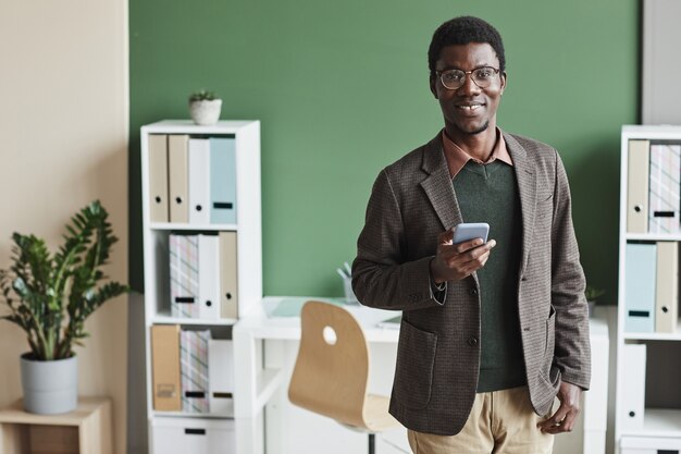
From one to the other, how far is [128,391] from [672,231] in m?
2.23

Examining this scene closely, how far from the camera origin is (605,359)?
142 inches

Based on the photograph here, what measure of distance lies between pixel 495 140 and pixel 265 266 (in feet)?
7.37

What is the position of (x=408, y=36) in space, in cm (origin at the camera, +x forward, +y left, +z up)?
(399, -26, 72)

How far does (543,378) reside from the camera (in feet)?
6.63

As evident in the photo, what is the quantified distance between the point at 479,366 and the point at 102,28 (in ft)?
8.87

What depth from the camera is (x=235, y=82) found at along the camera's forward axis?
411 centimetres

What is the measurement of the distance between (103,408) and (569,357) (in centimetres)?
253

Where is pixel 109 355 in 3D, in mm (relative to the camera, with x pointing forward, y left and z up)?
(4285, 941, -522)

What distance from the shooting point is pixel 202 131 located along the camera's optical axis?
384 centimetres

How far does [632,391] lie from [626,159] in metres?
0.82

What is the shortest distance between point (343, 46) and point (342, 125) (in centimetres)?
30

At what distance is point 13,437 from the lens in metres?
4.14

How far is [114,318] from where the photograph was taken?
4266mm

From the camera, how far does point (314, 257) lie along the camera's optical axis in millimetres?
4160

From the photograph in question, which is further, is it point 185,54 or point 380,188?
point 185,54

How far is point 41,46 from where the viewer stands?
418 centimetres

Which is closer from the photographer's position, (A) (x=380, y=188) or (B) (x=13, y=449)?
(A) (x=380, y=188)

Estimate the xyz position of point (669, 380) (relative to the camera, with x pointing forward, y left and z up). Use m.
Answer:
(3.99, -1.25, -0.58)

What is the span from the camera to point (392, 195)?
201cm
